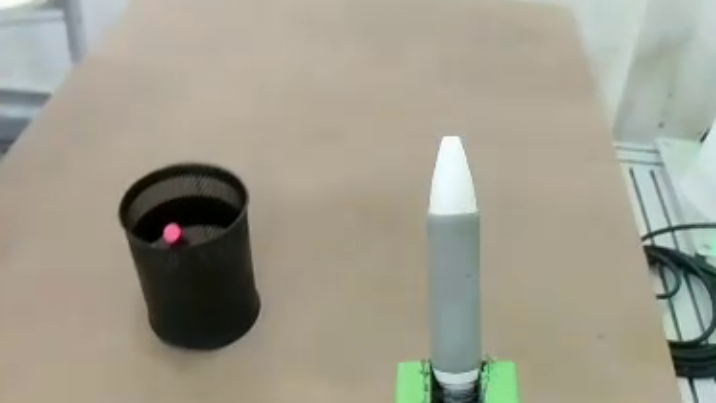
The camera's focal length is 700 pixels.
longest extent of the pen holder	12 cm.
